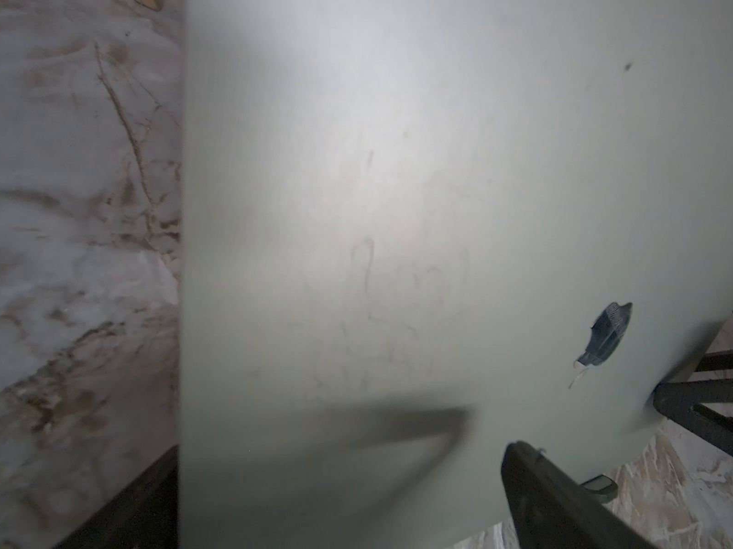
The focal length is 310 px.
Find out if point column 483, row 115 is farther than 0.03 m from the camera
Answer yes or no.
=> Yes.
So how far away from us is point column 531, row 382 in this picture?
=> 0.12 m.
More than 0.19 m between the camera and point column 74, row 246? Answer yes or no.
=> No.
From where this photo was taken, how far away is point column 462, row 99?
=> 0.06 m.
